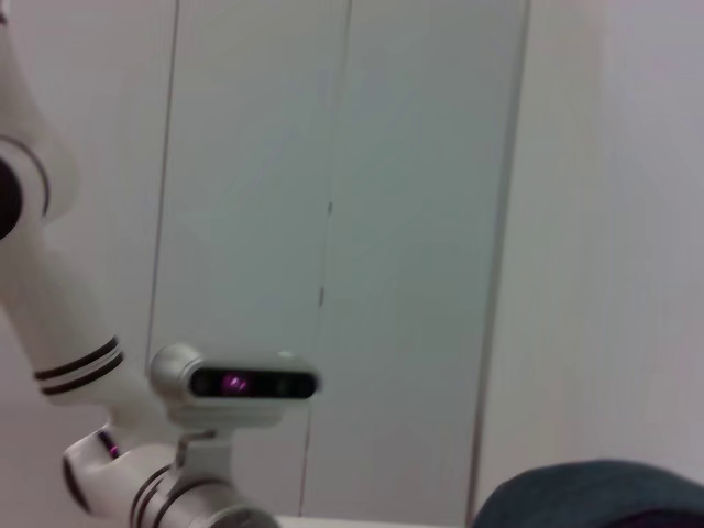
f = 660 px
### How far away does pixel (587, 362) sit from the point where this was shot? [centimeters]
93 cm

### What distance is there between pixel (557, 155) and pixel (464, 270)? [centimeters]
32 cm

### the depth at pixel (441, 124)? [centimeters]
133 cm

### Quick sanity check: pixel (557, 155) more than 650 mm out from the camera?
yes

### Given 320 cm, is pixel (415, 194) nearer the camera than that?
yes

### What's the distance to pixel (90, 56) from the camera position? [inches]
51 in

